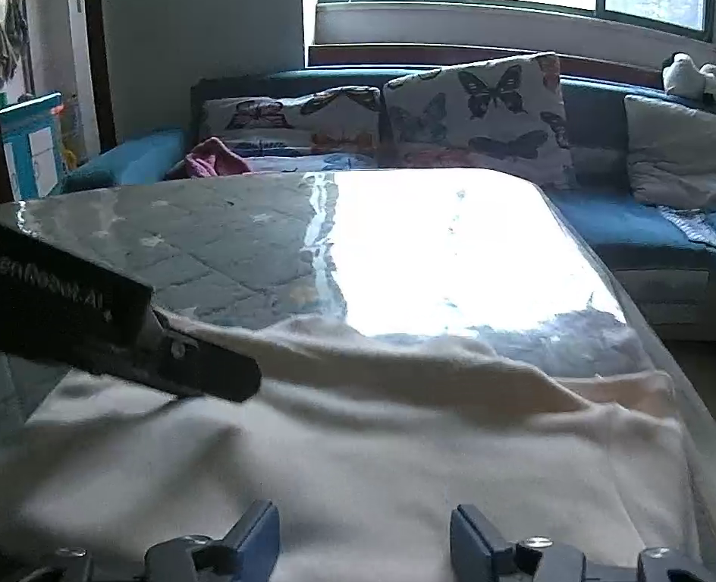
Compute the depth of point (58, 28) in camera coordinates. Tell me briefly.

Maybe 3.66 m.

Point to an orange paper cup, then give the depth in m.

I don't see an orange paper cup.

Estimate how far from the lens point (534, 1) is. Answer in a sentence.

Its depth is about 2.51 m.

